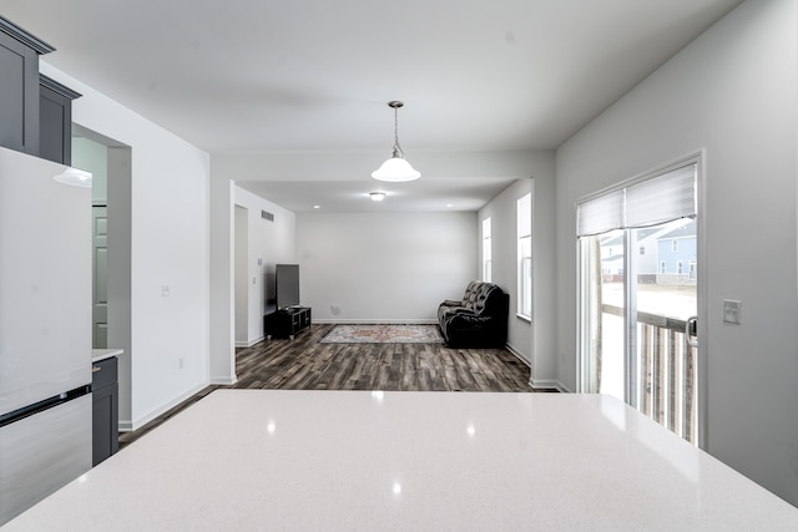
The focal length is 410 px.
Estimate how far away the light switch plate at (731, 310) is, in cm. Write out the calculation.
Edge pixels: (731, 299), (731, 324)
True span ≈ 12.2 cm
Span in pixels = 324 - 299 = 25 px
Distance from the camera = focal length · true span / span in pixels = 410 · 12.2 / 25 = 200.1 cm
